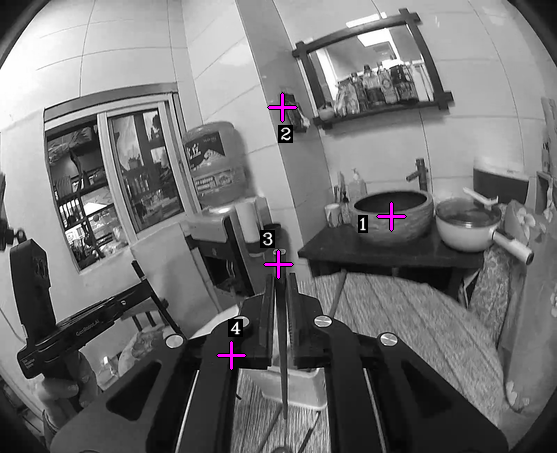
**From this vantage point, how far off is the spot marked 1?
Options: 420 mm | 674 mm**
674 mm

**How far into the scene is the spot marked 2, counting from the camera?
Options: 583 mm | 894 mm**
894 mm

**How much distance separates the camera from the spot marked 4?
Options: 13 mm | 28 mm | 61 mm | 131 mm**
61 mm

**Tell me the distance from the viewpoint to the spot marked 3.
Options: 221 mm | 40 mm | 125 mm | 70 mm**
125 mm

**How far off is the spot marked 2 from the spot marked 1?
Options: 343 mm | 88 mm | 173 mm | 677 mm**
677 mm

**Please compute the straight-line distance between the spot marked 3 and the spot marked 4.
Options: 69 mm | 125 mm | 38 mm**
69 mm

